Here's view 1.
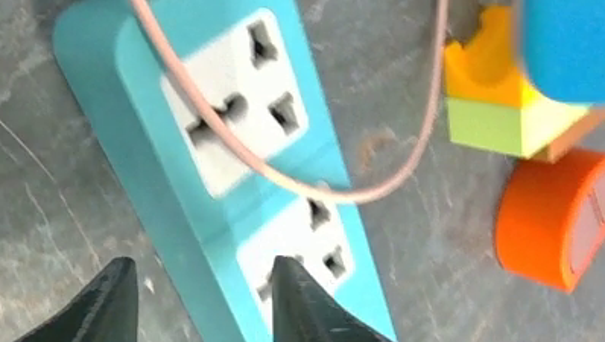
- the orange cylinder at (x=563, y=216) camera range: 28.1 cm
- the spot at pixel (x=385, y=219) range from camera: 24.9 cm
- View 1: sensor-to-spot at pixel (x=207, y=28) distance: 14.1 cm
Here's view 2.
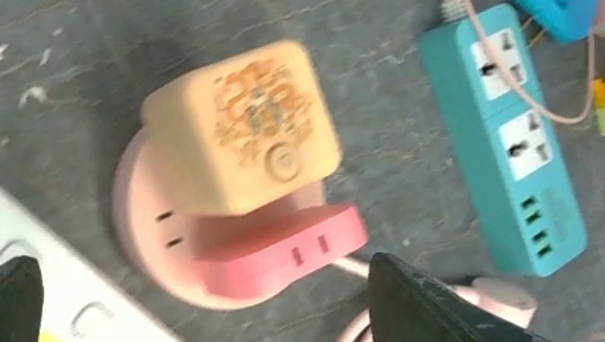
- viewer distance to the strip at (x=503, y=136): 39.1 cm
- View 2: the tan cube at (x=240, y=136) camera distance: 24.3 cm
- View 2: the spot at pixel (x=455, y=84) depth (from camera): 39.1 cm
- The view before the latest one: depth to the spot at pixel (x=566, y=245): 28.3 cm
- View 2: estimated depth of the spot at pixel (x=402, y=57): 39.6 cm
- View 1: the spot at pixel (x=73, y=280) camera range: 16.6 cm
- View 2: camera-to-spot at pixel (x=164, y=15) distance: 32.1 cm
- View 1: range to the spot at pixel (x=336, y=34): 21.1 cm
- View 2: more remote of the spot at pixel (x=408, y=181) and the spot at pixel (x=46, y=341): the spot at pixel (x=408, y=181)
